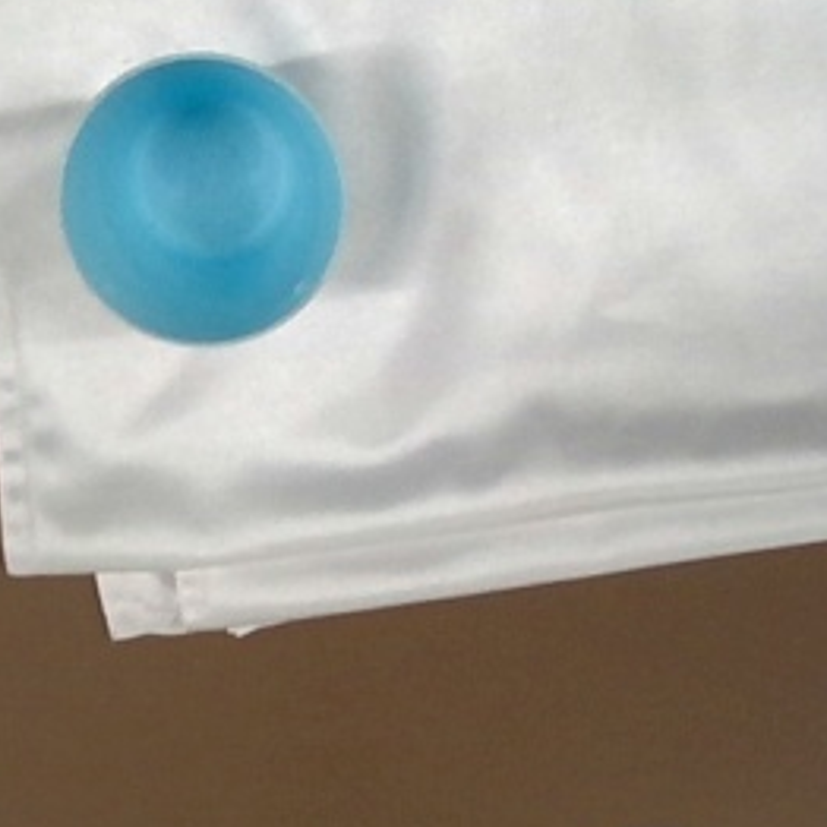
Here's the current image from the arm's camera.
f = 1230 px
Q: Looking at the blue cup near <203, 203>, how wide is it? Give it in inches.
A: 2.9 in
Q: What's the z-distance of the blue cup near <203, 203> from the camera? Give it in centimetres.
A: 31.9 cm
